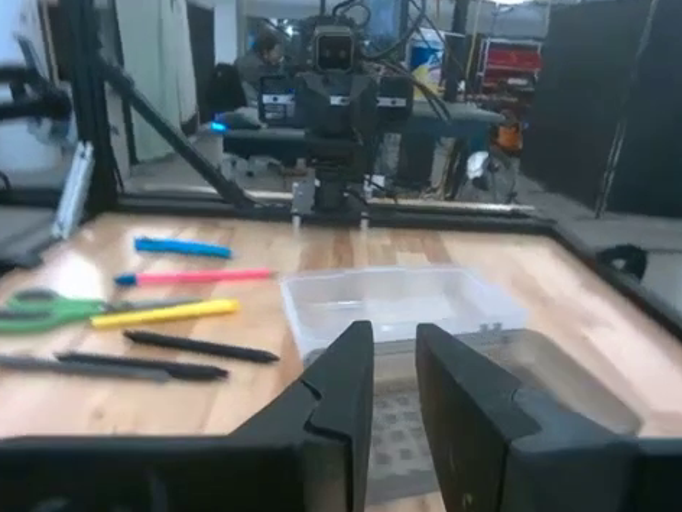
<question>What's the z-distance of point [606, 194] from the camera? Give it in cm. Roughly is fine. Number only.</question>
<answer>397</answer>
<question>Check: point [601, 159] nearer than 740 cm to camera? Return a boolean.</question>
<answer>true</answer>
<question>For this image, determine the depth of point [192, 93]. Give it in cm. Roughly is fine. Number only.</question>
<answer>513</answer>
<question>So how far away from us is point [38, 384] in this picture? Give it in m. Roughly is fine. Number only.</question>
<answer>0.36</answer>
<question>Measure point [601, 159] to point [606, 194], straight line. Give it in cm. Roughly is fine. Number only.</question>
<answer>30</answer>
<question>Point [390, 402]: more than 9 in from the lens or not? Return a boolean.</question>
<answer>true</answer>
